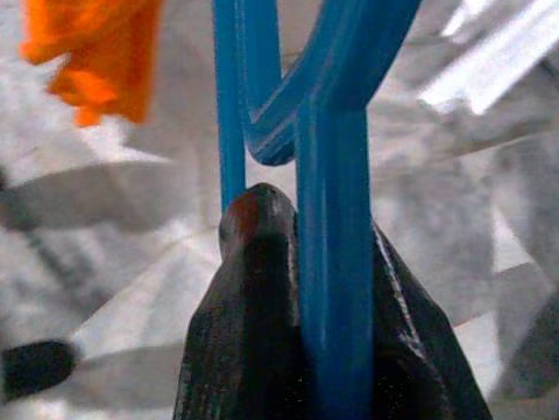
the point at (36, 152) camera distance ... 72.9 centimetres
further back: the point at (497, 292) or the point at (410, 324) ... The point at (497, 292)
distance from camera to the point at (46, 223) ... 70.5 centimetres
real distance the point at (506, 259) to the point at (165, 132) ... 69.1 centimetres
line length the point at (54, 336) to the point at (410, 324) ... 71.0 centimetres
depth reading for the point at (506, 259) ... 93.5 centimetres
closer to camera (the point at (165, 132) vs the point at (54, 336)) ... The point at (54, 336)
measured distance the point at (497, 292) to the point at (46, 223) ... 80.8 centimetres
